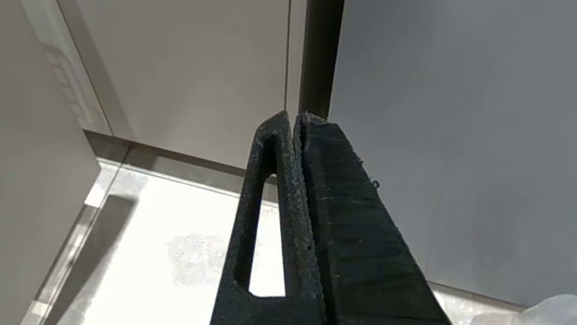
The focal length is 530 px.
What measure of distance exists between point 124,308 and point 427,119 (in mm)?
592

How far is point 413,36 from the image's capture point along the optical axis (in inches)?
17.00

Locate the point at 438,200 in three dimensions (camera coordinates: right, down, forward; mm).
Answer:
(169, 43, 617)

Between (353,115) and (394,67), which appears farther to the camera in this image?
(353,115)

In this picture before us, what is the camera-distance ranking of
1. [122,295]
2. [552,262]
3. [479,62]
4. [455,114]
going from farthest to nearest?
[122,295] > [552,262] > [455,114] > [479,62]

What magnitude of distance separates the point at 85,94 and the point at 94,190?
208mm

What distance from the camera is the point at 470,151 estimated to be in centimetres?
53.0

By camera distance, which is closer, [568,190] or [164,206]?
[568,190]

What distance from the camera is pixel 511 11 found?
1.268ft

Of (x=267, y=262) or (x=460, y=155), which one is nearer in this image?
(x=460, y=155)

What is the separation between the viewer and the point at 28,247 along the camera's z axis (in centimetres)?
72.2

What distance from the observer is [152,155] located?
0.961m

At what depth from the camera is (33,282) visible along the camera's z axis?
75.8 cm

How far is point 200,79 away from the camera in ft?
2.241

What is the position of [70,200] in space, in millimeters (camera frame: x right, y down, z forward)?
(-343, 59, 801)

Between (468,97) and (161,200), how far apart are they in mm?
604

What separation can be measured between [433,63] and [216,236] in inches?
21.85

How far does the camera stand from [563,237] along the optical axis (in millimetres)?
615

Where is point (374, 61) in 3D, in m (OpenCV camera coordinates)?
(0.074, -0.089, 0.468)

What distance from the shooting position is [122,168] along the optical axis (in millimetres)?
947

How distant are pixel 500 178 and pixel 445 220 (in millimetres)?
116

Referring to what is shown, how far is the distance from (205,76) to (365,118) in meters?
0.240

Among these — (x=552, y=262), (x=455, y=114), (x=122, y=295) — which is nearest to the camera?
(x=455, y=114)
